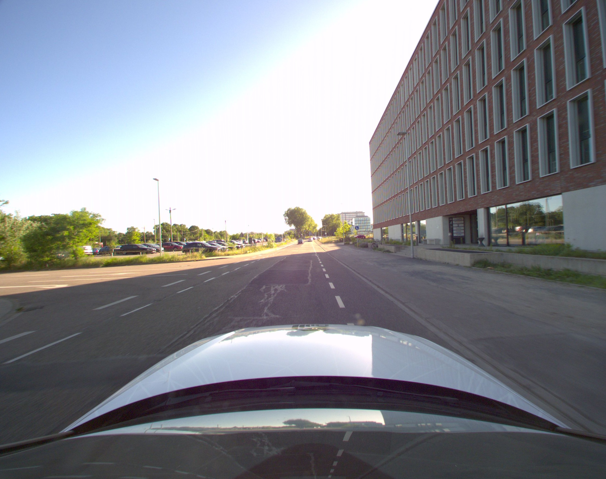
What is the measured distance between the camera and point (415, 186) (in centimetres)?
2617

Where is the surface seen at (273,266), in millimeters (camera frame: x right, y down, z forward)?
(-1935, 1599, 12931)

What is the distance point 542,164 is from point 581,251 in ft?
16.2

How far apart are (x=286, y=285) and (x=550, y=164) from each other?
14188 millimetres

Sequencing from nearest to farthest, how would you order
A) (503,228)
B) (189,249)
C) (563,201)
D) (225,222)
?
1. (563,201)
2. (503,228)
3. (189,249)
4. (225,222)

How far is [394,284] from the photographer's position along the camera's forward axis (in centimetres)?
730

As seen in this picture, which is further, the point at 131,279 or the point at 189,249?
the point at 189,249

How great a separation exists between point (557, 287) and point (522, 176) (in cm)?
937

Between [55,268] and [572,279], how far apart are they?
3409cm

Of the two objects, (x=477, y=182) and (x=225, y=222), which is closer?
(x=477, y=182)

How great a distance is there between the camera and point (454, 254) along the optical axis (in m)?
11.5

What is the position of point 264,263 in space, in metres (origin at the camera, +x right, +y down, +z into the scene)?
(-2.88, 1.72, 15.24)

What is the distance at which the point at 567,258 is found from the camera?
24.6ft

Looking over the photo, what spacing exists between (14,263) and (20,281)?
15.4 meters

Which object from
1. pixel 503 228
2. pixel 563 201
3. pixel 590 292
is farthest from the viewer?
pixel 503 228

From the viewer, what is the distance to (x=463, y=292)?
19.9 feet

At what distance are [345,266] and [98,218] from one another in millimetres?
26800

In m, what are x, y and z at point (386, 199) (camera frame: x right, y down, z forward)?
(13.24, -6.35, 37.95)

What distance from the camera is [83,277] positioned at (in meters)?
13.5

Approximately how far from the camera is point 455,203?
1855 centimetres

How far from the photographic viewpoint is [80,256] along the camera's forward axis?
22.3 m

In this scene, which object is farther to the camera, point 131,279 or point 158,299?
point 131,279

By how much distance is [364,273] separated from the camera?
1016 centimetres
